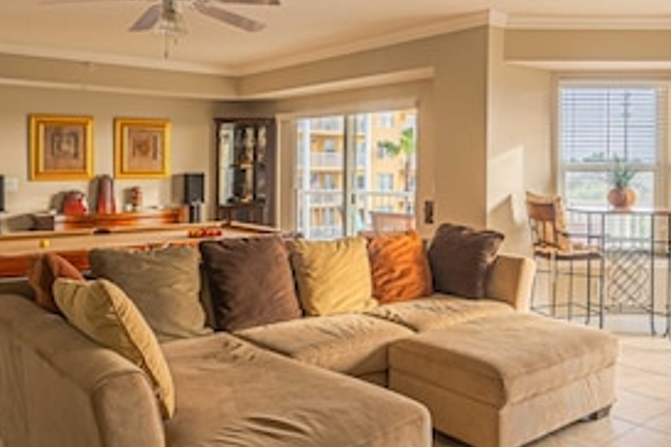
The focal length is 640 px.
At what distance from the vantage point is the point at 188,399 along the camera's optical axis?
248 cm

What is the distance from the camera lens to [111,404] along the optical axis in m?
1.99

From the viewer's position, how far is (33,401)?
2599mm

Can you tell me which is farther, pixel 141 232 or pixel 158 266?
pixel 141 232

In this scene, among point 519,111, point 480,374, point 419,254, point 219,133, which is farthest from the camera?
point 219,133

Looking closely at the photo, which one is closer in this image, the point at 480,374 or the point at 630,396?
the point at 480,374

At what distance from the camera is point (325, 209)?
7683mm

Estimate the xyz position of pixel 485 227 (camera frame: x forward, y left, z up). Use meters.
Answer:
(4.88, -1.18, -0.02)

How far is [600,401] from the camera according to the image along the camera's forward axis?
334 cm

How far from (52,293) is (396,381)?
5.43 ft

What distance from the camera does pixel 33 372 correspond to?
2.56m

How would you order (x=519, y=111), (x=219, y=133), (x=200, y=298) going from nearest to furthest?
(x=200, y=298) → (x=519, y=111) → (x=219, y=133)

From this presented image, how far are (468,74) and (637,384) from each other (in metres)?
2.53

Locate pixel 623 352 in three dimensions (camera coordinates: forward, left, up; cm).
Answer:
(460, -213, -93)

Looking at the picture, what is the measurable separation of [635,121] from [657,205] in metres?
0.72

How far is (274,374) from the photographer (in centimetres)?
270

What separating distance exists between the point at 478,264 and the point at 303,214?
409 centimetres

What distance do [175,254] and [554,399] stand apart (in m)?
2.04

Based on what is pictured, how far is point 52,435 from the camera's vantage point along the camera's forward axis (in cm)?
242

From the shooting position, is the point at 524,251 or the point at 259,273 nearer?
the point at 259,273

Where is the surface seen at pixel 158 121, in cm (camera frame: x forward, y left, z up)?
(794, 206, 126)

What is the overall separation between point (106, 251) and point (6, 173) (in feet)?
14.5

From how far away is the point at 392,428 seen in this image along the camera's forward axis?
7.49 feet
